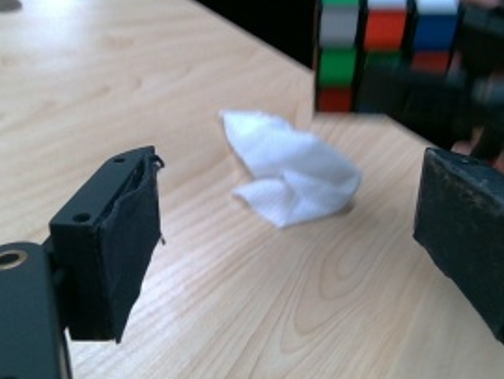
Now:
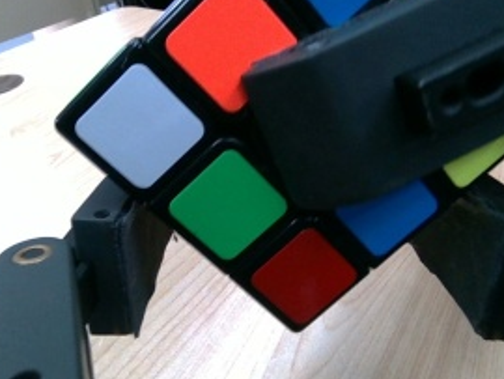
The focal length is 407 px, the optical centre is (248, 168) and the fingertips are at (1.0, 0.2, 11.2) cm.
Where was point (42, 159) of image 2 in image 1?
[34, 104]
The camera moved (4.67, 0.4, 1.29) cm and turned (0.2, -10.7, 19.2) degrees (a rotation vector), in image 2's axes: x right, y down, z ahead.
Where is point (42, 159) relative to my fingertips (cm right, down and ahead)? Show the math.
Match in image 1: (34, 104)
Lens distortion: small
With the camera's turn undone = (34, 104) rotated by (-0.2, 10.7, -19.2) degrees = (114, 167)
Parallax in x = 114 - 42 = 72 px
Pixels from centre = 114 - 248 = -134 px
Depth = (focal length · move right - pixels from centre · move ahead) / parallax = (407 · 4.67 - (-134) · 1.29) / 72 = (1900.69 - (-172.86)) / 72 = 2073.55 / 72 = 28.8 cm
Right of the camera = (x - centre x) · depth / focal length = (42 - 248) · 28.8 / 407 = -14.6 cm
Down from the camera = (y - centre y) · depth / focal length = (159 - 168) · 28.8 / 407 = -0.6 cm
Offset = (right, down, depth) - fingertips = (-14.6, -0.6, 28.8) - (1.0, 0.2, 11.2) = (-15.6, -0.8, 17.6) cm
Would closing now pinch that exact spot? no
